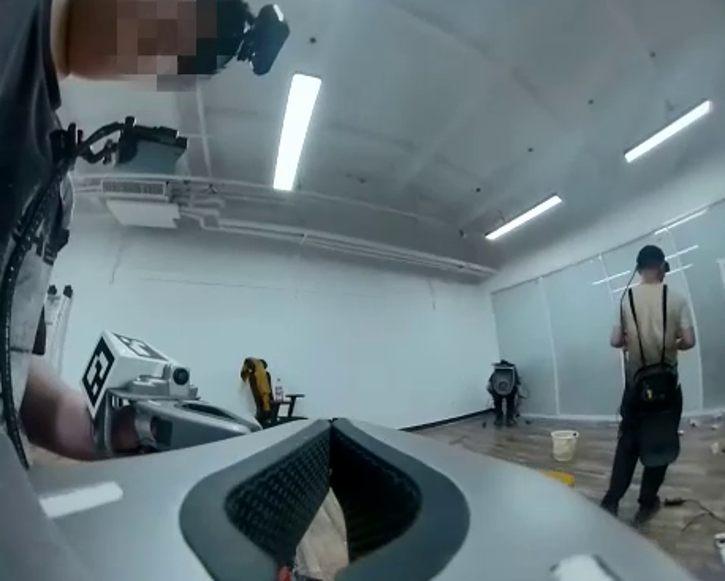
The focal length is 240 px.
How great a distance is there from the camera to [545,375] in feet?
11.978

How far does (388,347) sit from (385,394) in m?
0.799

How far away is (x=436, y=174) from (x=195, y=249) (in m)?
3.941

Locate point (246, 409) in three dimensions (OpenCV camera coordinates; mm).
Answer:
(-1619, 1671, 2874)

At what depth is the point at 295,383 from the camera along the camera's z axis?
126.99 inches

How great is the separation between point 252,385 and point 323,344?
48.83 inches

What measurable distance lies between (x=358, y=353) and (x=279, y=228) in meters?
2.303

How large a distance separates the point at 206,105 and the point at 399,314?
410.0cm

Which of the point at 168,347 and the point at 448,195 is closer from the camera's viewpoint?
the point at 168,347

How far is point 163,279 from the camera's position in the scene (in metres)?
2.840

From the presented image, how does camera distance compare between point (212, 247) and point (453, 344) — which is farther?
point (453, 344)

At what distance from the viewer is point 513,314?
455.2 centimetres

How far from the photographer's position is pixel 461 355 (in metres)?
4.581

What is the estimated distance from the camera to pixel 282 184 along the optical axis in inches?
100.93

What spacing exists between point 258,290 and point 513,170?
460.4 cm

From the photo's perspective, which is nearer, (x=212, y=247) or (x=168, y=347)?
(x=168, y=347)

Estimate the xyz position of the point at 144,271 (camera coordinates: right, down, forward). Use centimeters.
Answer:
(-322.4, -33.7, 273.5)

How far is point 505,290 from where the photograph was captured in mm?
4847

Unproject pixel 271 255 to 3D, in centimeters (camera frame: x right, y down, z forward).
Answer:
(-144.4, -57.1, 362.6)

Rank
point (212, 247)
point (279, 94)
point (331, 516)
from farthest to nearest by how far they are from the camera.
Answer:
point (212, 247), point (279, 94), point (331, 516)

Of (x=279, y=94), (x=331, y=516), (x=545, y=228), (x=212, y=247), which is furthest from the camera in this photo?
(x=545, y=228)

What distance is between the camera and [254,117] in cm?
222.4

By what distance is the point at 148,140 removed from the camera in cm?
197.0
